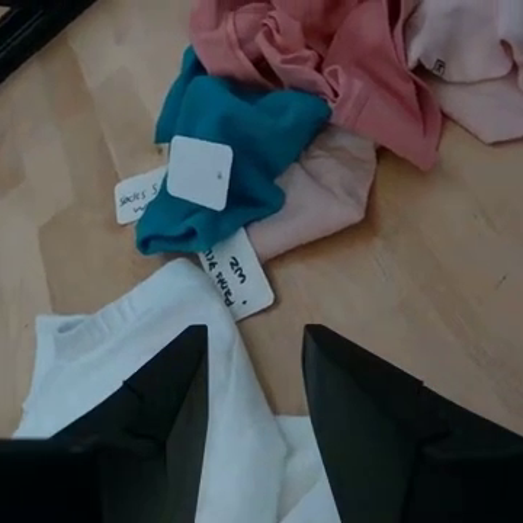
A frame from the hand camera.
To place the pale pink cloth at pixel (327, 180) at the white garment at pixel (95, 347), would a person move it down or up in the picture?
Answer:
Down
Keeping the gripper fixed, which way in the image must the pale pink cloth at pixel (327, 180) be moved to line up with it: left or right?
Answer:
Left
For a robot that picked up the white garment at pixel (95, 347), which way would it carry it to reach the pale pink cloth at pixel (327, 180), left or right in the frame?
Answer:
Right
